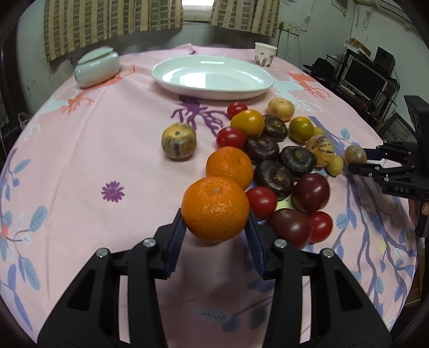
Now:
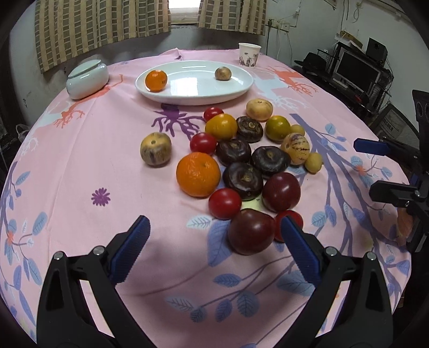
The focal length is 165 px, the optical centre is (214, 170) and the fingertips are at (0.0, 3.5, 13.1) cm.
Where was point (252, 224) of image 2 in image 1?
[291, 224]
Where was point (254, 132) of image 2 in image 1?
[280, 131]
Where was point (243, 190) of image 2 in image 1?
[277, 189]
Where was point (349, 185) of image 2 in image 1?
[364, 190]
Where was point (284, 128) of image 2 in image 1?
[309, 129]
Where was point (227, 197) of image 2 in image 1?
[263, 196]
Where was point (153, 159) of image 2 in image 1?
[177, 152]
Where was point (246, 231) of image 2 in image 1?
[287, 232]
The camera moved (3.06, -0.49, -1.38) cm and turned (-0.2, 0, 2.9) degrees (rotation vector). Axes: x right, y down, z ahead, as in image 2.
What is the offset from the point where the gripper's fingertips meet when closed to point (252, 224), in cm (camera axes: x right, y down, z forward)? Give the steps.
Same point in image 1: (291, 224)
Lens distortion: too large to triangulate
Depth ≈ 11.8 cm
Right of the camera ≈ 2.9 cm
Down from the camera ≈ 4.1 cm
From the fingertips = (right, down, depth) - fingertips = (2.9, 4.1, 11.8) - (0.0, 3.5, 13.1) = (2.9, 0.6, -1.3) cm
Would closing now pinch that exact spot? maybe
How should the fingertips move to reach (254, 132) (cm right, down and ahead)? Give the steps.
Same point in image 1: (280, 131)
Lens distortion: too large to triangulate
Depth ≈ 21.7 cm
Right of the camera ≈ 5.5 cm
Down from the camera ≈ -5.2 cm
From the fingertips = (right, down, depth) - fingertips = (5.5, -5.2, 21.7) - (0.0, 3.5, 13.1) = (5.5, -8.7, 8.6) cm
Would closing now pinch that exact spot? no
